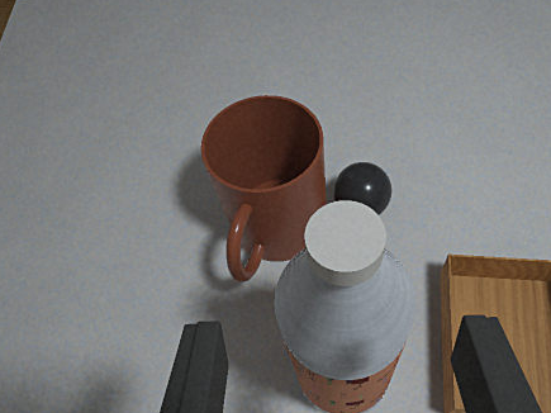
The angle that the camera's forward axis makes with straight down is 33 degrees.
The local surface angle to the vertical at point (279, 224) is 1 degree.
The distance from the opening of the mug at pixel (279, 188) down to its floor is 10.3 centimeters.
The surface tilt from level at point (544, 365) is 0 degrees.
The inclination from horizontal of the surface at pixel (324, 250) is 0 degrees.
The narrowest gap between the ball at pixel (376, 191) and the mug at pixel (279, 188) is 0.7 centimeters.
